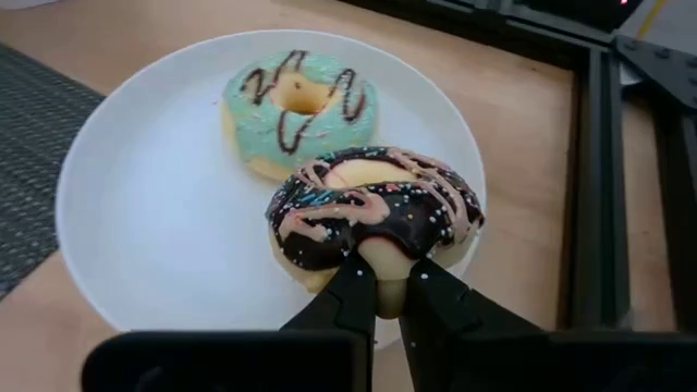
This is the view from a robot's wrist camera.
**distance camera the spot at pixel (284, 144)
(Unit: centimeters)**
17.4 cm

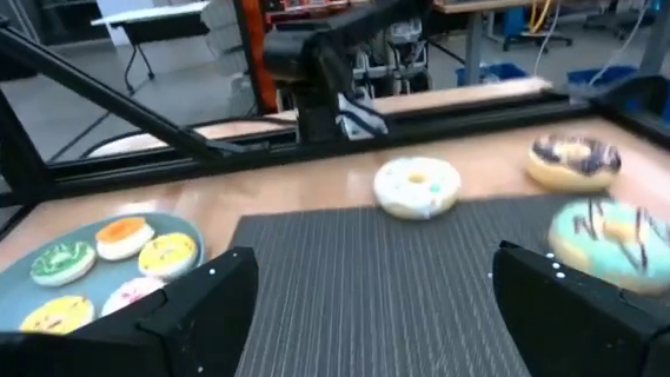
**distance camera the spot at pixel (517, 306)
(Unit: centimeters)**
9.1 cm

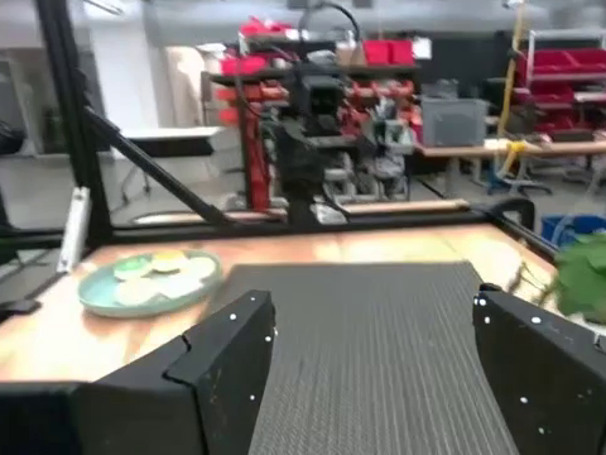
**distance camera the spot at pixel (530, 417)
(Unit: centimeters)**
7.6 cm

